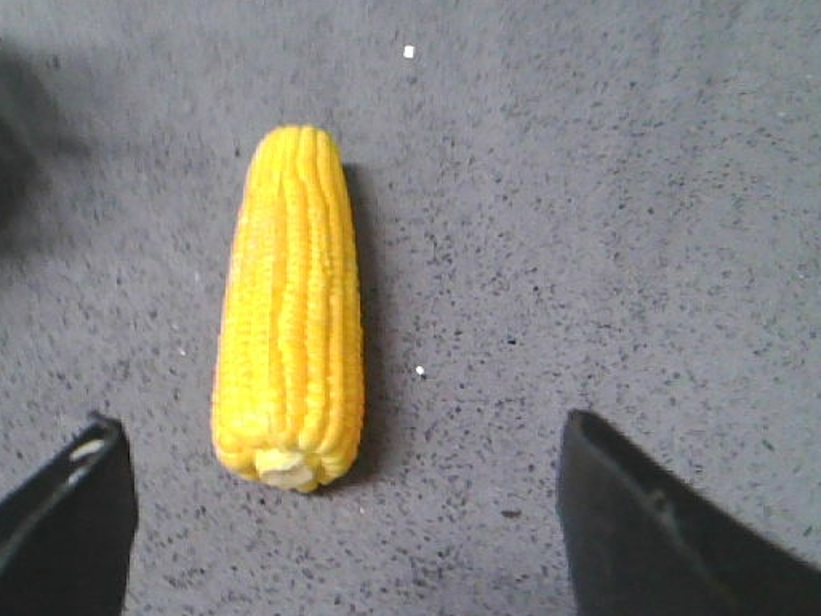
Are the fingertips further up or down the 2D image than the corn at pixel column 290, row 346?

down

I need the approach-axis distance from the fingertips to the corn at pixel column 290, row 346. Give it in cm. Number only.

13.3

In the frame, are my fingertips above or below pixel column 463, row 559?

above

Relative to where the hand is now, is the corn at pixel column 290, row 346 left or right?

left

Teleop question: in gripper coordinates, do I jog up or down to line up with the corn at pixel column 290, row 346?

down

